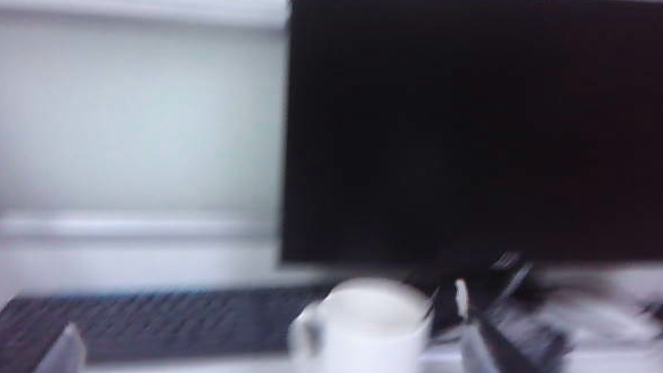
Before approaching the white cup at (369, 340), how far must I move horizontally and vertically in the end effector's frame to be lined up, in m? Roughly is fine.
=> 0.05m right / 0.24m down.
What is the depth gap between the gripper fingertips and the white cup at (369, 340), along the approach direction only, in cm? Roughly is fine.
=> 19cm.
